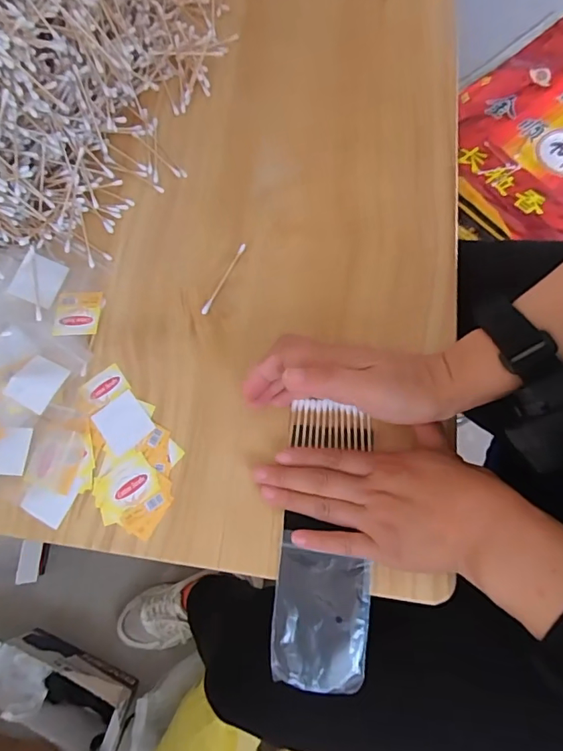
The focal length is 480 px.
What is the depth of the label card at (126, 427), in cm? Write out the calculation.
Edge pixels: (102, 438), (144, 408)
Actual size ≈ 4.3 cm
Size in the image = √((144 - 102)² + (438 - 408)²) = 52 px
Distance from the camera = focal length × actual size / size in the image = 480 × 4.3 / 52 = 39.7 cm
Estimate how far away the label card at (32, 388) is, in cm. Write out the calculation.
Edge pixels: (51, 361), (19, 405)
Actual size ≈ 4.6 cm
Size in the image = √((51 - 19)² + (405 - 361)²) = 54 px
Distance from the camera = focal length × actual size / size in the image = 480 × 4.6 / 54 = 40.9 cm
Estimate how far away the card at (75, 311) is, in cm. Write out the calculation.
Edge pixels: (54, 313), (101, 313)
Actual size ≈ 4.1 cm
Size in the image = 101 - 54 = 47 px
Distance from the camera = focal length × actual size / size in the image = 480 × 4.1 / 47 = 41.9 cm
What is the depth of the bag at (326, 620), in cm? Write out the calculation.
Edge pixels: (323, 552), (311, 693)
Actual size ≈ 9.8 cm
Size in the image = √((323 - 311)² + (693 - 552)²) = 142 px
Distance from the camera = focal length × actual size / size in the image = 480 × 9.8 / 142 = 33.1 cm
